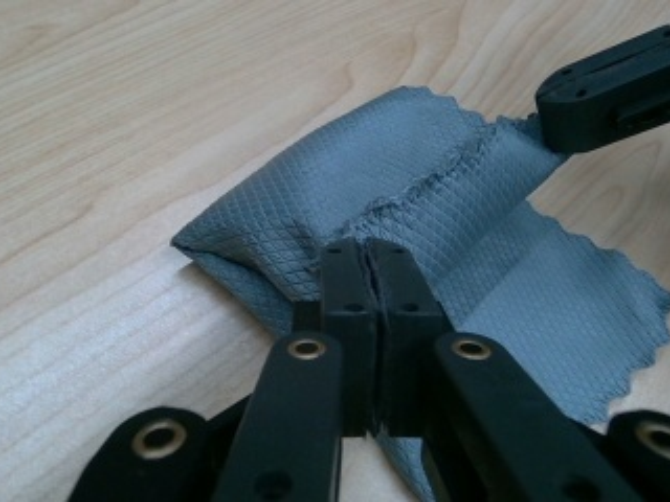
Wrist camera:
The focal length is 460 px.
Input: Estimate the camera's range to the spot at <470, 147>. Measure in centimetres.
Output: 12.6 centimetres or so.
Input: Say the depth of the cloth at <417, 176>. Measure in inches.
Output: I'd estimate 5.0 inches.
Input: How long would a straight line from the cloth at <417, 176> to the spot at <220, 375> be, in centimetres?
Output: They're about 8.2 centimetres apart.
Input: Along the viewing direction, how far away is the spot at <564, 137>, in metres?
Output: I'd estimate 0.146 metres.
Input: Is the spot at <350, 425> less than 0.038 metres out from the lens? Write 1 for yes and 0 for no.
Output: 0
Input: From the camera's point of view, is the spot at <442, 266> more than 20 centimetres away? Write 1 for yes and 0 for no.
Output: 0
